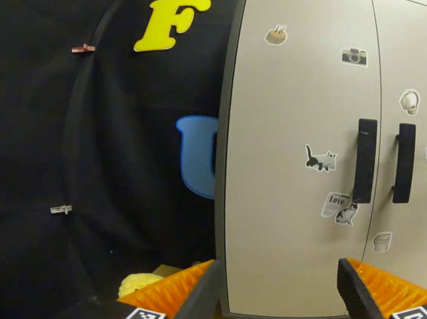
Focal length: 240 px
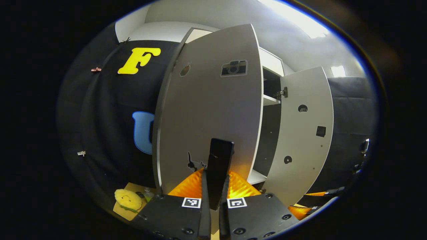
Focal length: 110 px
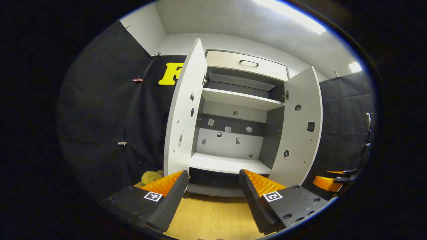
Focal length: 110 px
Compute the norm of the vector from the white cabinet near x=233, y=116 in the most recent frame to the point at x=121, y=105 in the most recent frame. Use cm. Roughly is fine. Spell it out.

Ninety-eight centimetres

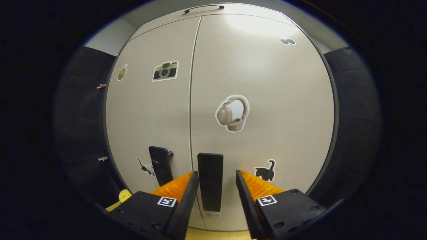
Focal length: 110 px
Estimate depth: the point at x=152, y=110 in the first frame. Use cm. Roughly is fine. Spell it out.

Eighty-four centimetres

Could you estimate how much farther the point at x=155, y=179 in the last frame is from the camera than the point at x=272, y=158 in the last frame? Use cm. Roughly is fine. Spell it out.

Four centimetres

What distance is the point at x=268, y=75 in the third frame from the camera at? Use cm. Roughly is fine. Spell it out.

Fifty-one centimetres

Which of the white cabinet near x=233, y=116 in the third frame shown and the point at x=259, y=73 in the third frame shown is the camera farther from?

The white cabinet near x=233, y=116 in the third frame shown

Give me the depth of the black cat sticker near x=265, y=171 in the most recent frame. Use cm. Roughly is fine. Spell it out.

Fourteen centimetres

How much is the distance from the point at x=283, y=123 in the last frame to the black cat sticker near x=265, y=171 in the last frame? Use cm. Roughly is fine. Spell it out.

Nine centimetres

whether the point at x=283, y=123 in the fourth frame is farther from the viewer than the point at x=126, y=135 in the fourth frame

Nope

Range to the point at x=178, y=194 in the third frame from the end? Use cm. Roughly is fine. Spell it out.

Seven centimetres

